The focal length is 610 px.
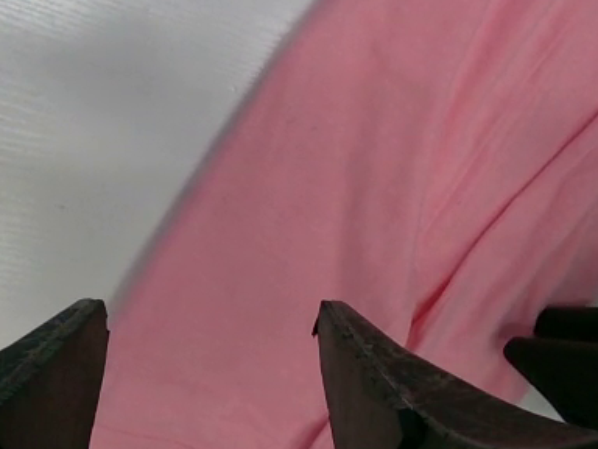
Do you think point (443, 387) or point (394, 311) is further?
point (394, 311)

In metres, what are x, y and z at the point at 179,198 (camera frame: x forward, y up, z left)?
(0.252, 0.011, 0.050)

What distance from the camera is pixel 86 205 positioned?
0.241m

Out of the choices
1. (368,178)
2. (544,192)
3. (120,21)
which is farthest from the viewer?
(544,192)

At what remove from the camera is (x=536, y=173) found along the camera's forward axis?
0.984 feet

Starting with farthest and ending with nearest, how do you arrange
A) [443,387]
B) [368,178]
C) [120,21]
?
[368,178]
[120,21]
[443,387]

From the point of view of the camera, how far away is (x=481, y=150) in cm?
28.6

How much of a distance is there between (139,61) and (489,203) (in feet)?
0.562

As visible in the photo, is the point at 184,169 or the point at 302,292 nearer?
the point at 184,169

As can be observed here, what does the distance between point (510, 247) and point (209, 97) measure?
162 mm

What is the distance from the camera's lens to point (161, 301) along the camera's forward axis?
261 millimetres

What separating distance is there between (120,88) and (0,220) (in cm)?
7.1

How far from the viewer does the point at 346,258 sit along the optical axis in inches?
11.10

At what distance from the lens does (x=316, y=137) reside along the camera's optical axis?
261mm

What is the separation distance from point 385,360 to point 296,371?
7.75 inches

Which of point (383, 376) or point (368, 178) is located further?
point (368, 178)

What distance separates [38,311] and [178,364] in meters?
0.066

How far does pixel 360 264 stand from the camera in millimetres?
285

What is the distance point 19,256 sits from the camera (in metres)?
0.238

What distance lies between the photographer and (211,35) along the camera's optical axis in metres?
0.238

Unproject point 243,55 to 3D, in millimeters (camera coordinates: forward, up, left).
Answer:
(244, 67, 22)

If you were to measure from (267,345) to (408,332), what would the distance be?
71 mm

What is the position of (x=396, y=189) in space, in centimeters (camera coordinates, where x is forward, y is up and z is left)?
(27.8, 1.5, -4.3)
